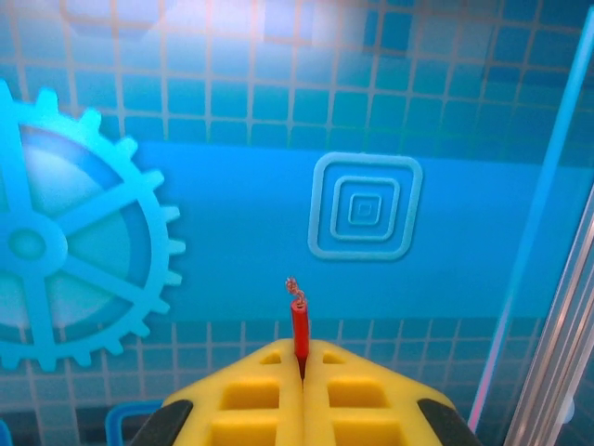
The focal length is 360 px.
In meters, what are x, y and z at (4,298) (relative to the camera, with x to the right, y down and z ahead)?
(-0.292, 0.071, 0.356)

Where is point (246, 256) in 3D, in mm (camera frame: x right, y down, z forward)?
(-54, 31, 377)

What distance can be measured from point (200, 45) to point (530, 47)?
1.007 feet

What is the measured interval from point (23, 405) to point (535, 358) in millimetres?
617

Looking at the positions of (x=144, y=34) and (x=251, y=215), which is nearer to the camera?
(x=144, y=34)

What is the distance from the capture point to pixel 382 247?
0.395m

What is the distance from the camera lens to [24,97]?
0.989 ft

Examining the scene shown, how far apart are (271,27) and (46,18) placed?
0.178 m

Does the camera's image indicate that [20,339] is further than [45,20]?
Yes

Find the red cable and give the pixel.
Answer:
(300, 331)

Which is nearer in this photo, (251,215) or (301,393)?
(301,393)

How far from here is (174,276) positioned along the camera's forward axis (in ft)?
1.228

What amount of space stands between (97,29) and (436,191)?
0.344 metres

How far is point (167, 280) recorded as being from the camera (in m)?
0.375

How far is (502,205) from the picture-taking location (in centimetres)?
39.6

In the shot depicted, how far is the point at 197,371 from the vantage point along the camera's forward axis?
41.5 centimetres

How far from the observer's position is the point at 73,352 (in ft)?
1.266

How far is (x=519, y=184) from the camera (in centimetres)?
39.0
